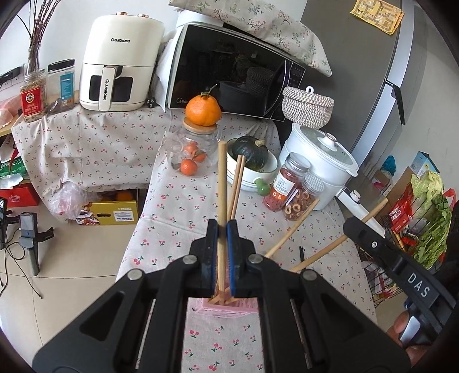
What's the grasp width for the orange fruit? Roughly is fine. 3 inches.
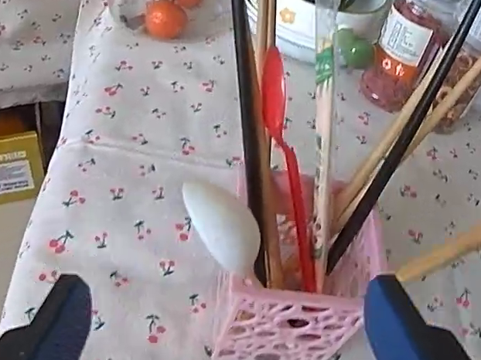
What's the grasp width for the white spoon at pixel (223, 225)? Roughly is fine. 1 inch.
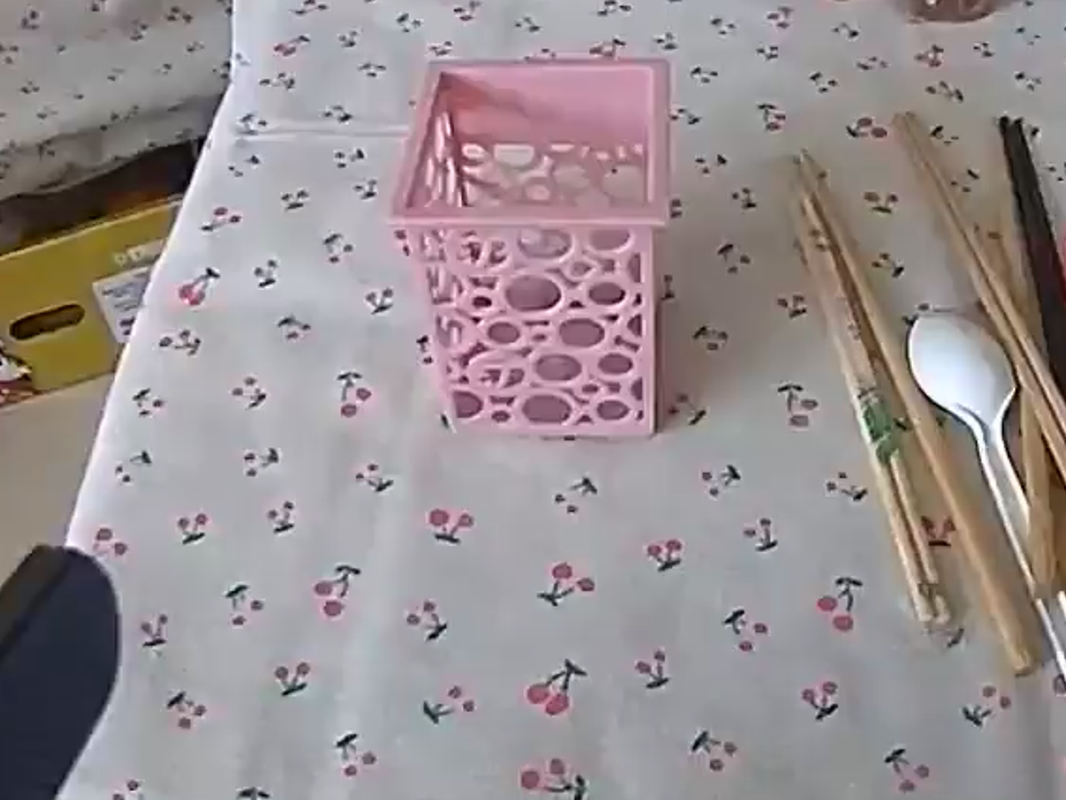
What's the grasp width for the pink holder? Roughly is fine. 3 inches.
